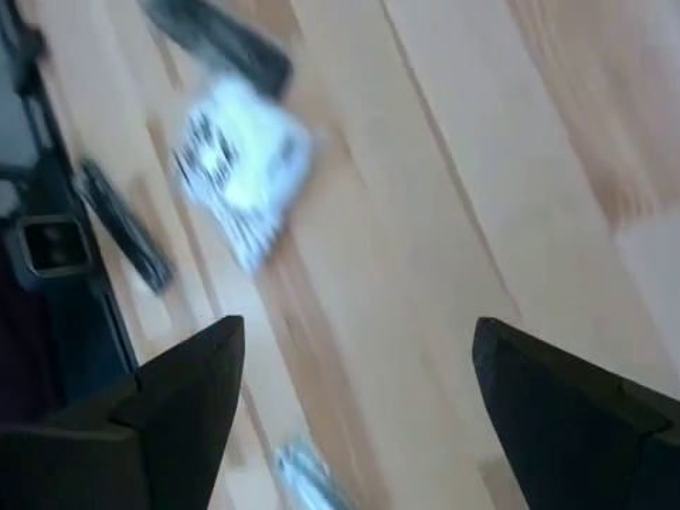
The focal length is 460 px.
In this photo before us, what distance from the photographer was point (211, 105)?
251 mm

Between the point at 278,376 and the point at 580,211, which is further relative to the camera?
the point at 278,376

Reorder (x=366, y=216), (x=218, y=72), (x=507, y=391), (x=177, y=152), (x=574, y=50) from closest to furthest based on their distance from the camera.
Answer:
(x=507, y=391) < (x=574, y=50) < (x=366, y=216) < (x=218, y=72) < (x=177, y=152)

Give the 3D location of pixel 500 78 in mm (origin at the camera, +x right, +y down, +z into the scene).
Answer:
(65, -72, 191)

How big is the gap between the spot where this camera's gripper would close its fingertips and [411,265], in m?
0.115

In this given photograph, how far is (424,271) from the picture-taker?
217 mm

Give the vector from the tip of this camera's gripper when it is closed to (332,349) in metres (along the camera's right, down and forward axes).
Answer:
(-0.009, 0.032, 0.139)

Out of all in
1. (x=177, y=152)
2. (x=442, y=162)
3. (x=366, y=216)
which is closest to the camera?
(x=442, y=162)

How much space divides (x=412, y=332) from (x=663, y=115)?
0.130 meters

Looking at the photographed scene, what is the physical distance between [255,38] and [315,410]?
209 mm

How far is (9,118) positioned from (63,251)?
0.171 m

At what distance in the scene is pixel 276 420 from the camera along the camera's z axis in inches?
10.82

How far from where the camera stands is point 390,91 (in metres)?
0.215

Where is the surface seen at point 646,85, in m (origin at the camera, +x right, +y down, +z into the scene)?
(0.108, -0.060, 0.167)

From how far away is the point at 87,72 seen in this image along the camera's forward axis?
335mm

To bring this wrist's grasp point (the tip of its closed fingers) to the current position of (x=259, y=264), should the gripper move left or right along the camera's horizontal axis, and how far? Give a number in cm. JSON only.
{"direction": "left", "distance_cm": 5.2}

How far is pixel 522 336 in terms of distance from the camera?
0.311 ft

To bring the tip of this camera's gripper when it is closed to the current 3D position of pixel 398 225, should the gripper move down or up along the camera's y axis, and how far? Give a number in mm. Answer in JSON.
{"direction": "up", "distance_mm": 33}

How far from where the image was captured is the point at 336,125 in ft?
0.761

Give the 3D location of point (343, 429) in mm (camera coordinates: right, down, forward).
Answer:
(2, 95, 250)

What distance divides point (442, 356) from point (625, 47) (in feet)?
0.464

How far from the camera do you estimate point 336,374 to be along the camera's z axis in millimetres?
249

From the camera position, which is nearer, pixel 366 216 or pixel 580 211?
pixel 580 211

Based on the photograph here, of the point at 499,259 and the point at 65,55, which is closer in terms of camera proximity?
the point at 499,259

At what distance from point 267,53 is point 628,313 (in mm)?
210

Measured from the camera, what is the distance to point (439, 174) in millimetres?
208
